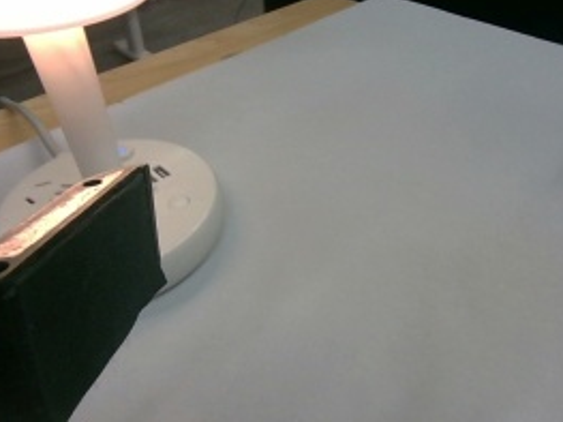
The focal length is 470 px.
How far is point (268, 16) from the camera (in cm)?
60.8
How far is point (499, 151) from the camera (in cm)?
36.6
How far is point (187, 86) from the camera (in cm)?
41.8
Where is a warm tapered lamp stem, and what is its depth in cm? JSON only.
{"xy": [58, 48], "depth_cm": 19.4}
